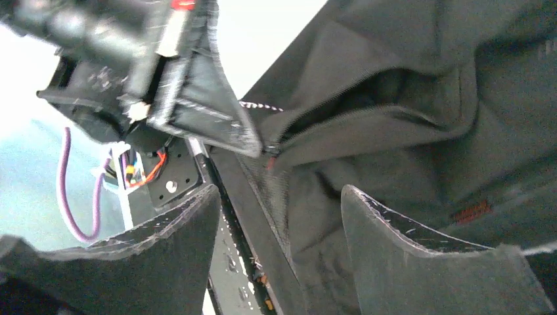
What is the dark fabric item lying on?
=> The dark fabric item is lying on a pale, smooth surface.
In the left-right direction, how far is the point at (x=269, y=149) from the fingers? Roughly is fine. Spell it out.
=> Left one centimetre
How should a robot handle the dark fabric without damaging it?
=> Grip it gently by a fold and move slowly so that it does not snag or tear.
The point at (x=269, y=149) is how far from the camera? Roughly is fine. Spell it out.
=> Twenty-four centimetres
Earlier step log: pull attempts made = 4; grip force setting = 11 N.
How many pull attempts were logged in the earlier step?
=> 4 attempts
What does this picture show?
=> A close-up view past two dark gripper fingers shows another dark mechanical arm reaching to a piece of black fabric on a pale surface, with coloured wires visible at the left.
